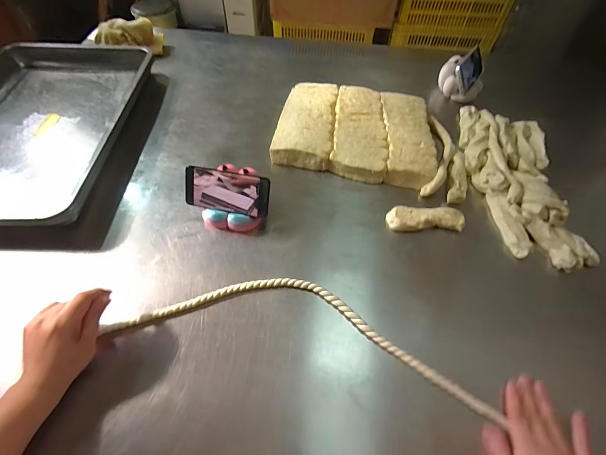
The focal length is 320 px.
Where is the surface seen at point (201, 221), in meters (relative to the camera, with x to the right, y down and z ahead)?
(-0.198, -0.012, 0.620)

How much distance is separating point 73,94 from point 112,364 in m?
0.755

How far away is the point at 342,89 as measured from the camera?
2.668 ft

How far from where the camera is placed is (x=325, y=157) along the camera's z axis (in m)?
0.688

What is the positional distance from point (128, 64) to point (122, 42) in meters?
0.086

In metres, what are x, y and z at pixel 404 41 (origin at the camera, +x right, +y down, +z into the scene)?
(0.600, -1.093, 1.875)

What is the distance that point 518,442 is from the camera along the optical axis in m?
0.390

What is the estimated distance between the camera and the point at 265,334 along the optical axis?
488 mm

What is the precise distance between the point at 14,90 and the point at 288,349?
1.017 m

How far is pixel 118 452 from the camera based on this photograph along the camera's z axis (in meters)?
0.397

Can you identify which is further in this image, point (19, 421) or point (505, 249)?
point (505, 249)

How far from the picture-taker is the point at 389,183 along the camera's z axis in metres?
0.684

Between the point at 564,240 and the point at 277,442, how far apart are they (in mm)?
602

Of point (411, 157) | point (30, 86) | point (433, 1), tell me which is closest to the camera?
point (411, 157)

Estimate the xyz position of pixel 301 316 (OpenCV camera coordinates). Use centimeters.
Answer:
(-0.2, 14.1, 50.6)

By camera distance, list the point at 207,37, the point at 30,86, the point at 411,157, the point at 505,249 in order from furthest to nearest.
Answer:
1. the point at 207,37
2. the point at 30,86
3. the point at 411,157
4. the point at 505,249

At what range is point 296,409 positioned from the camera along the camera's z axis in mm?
436

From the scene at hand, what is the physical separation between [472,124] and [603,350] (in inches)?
34.69

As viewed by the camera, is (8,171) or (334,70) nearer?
(8,171)

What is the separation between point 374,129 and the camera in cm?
72.8

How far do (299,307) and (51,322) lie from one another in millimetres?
331

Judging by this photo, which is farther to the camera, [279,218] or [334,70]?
[334,70]

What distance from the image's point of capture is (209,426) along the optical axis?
16.28 inches
